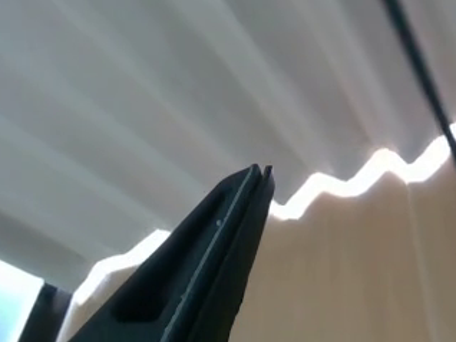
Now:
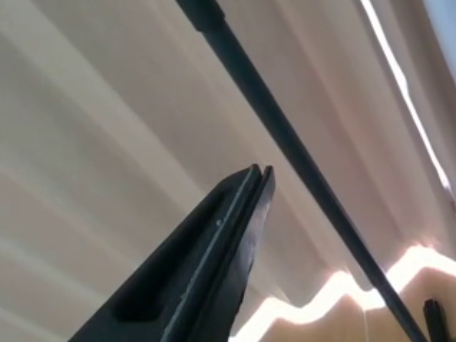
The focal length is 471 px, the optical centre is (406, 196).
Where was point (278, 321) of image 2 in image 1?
[323, 194]
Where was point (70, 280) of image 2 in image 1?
[139, 147]
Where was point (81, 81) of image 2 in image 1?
out of view
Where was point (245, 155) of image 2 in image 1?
[300, 17]
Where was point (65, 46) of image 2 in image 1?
out of view
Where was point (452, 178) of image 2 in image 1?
out of view
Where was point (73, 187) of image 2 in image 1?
[143, 46]
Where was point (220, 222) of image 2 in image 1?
on the gripper
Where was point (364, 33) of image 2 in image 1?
out of view
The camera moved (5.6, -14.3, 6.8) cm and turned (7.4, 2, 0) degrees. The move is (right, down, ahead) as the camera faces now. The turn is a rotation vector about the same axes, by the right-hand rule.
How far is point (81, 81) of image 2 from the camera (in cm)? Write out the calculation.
Match in image 1: out of view, so can't triangulate
Depth by eye ≈ 66.0 cm
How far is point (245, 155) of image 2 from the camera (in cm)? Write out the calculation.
Match in image 1: (300, 17)
Lens distortion: small
Without the rotation = (300, 17) rotated by (-7.4, -2, 0) degrees = (287, 83)
Shift in y = 83 - 155 = -72 px
Pixels from centre = 83 - 196 = -113 px
Depth = (focal length * move down - pixels from centre * move ahead) / shift = (471 * (-14.3) - (-113) * 6.8) / (-72) = (-6735.3 - (-768.4)) / (-72) = -5966.9 / (-72) = 82.9 cm
